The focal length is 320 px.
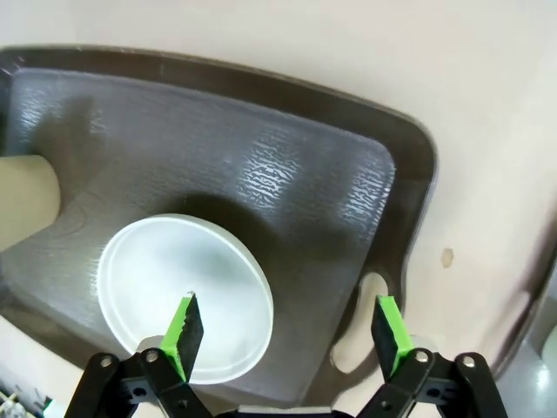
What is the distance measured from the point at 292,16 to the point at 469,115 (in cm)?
12.7

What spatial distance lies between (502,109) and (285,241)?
17.2 centimetres

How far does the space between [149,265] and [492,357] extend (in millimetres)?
274

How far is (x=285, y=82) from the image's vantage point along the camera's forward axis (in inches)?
6.96

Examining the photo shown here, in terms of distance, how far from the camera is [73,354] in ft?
0.856

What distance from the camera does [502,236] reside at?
0.575ft

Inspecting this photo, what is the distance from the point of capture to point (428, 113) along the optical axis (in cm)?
16.8

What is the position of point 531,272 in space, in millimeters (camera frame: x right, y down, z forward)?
(196, 41, 178)

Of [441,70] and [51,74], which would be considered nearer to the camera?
[441,70]

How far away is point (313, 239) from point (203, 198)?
3.14 inches

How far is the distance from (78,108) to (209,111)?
4.81 inches

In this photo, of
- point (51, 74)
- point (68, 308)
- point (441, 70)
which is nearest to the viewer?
point (441, 70)

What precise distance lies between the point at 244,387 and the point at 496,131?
0.280 metres

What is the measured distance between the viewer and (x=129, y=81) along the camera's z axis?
0.671ft

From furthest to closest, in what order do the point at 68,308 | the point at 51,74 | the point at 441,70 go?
1. the point at 68,308
2. the point at 51,74
3. the point at 441,70

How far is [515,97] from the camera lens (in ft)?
0.504

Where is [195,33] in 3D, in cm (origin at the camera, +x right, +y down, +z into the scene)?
(-5.1, -12.5, 18.6)

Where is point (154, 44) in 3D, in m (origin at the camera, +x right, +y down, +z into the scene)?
(-0.082, -0.122, 0.191)

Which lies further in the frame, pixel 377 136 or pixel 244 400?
pixel 244 400

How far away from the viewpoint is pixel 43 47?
0.690 ft

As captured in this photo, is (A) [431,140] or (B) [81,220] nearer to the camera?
(A) [431,140]

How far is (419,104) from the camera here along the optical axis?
0.168 meters

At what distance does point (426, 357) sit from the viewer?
0.300ft
